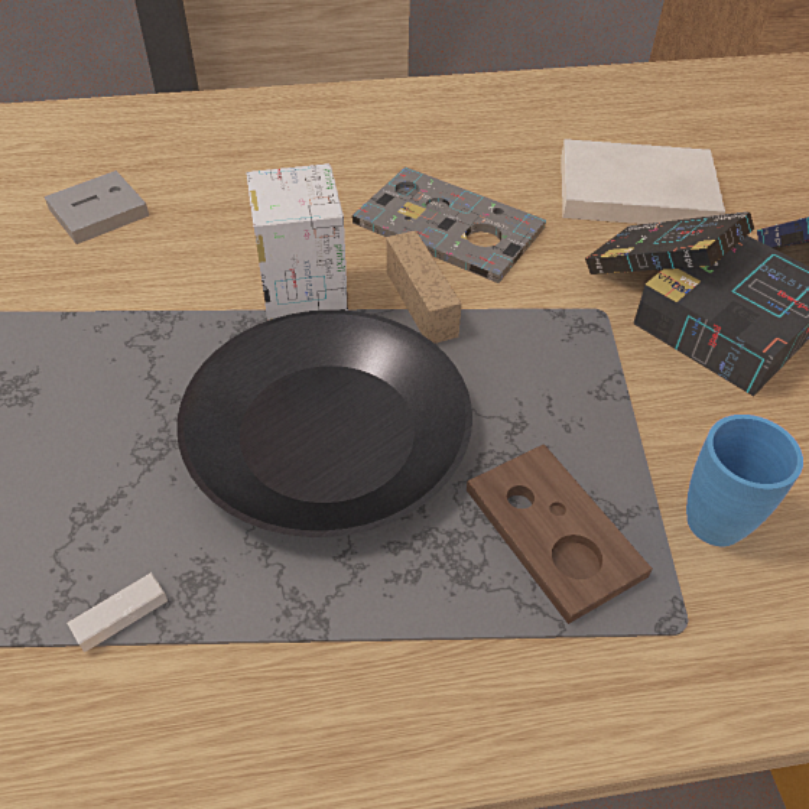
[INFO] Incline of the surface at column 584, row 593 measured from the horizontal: 0°
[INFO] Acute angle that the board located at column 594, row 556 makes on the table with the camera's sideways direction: 60°
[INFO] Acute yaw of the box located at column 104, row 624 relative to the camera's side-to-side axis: 38°
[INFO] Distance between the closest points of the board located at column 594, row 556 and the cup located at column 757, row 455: 0.042 m
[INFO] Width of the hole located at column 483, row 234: 0.030 m
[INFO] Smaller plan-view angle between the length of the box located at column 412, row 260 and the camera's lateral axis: 69°
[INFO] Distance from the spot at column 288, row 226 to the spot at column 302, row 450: 0.145 m
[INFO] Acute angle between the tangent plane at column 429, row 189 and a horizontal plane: 0°
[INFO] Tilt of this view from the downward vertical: 40°
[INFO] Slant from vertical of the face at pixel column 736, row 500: 1°
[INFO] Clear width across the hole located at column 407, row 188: 0.021 m
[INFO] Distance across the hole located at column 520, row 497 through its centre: 0.017 m
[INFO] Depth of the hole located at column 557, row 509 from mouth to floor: 0.004 m
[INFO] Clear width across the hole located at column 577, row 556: 0.029 m
